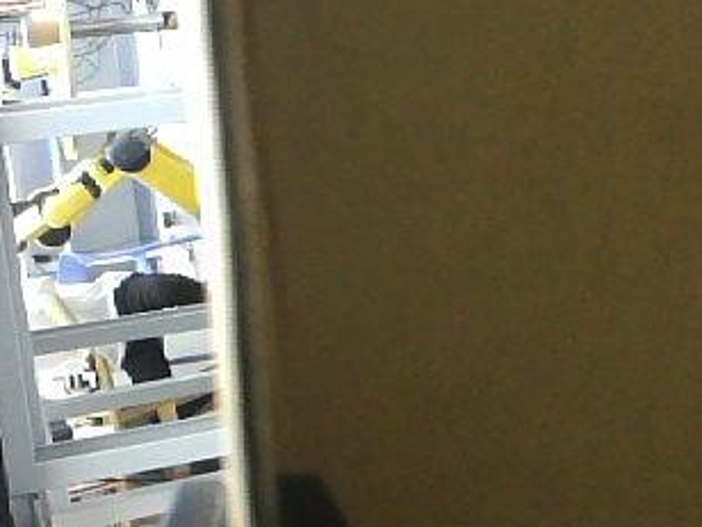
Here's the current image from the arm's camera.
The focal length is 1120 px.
- depth at the point at (103,452): 2.03 meters.
- the point at (33,436) to the point at (12,521) dist: 0.17 meters.
- camera depth of the point at (12,521): 2.03 meters.
- the point at (267,505) depth: 0.11 meters.
